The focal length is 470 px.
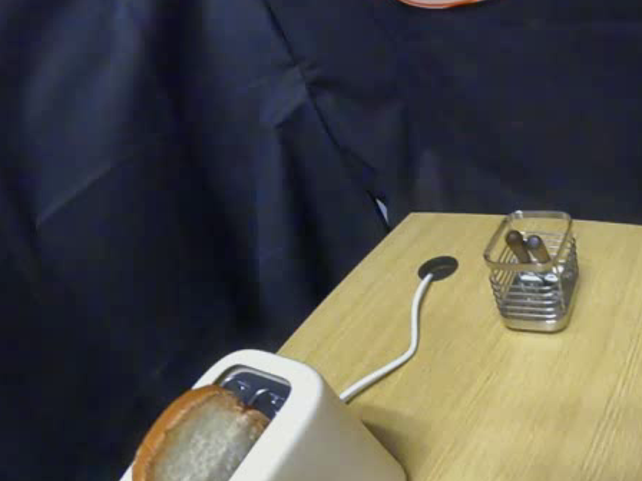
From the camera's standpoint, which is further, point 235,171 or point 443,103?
point 235,171

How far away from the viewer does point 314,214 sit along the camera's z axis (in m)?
1.069

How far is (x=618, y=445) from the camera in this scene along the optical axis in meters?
0.281

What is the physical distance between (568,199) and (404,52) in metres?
0.444

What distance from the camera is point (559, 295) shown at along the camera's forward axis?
1.343ft

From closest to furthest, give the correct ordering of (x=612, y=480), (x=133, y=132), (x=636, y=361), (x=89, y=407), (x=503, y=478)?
(x=612, y=480), (x=503, y=478), (x=636, y=361), (x=89, y=407), (x=133, y=132)

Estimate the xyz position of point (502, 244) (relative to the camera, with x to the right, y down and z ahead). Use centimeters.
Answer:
(18.6, 0.1, 46.6)

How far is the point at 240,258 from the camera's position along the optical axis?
1035mm

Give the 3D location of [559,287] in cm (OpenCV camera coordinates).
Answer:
(22.4, 4.5, 40.3)

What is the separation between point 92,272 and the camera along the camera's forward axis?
0.847m

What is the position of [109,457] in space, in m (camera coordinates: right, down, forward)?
(-0.464, 0.431, 0.789)

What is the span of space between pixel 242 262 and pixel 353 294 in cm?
42.1

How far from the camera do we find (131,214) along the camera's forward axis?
0.893 metres

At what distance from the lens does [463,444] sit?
0.359 metres

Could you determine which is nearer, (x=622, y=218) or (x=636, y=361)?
(x=636, y=361)

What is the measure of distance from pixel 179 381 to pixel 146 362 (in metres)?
0.085

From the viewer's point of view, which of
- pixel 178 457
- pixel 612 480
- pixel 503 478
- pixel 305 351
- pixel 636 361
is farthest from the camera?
pixel 305 351

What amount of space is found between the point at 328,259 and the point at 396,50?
0.549 metres

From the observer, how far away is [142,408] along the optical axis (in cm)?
85.7

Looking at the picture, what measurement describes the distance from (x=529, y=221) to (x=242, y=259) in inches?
27.34

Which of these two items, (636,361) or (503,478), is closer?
(503,478)

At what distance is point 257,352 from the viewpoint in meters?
0.334

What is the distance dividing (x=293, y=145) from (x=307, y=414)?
2.726 feet
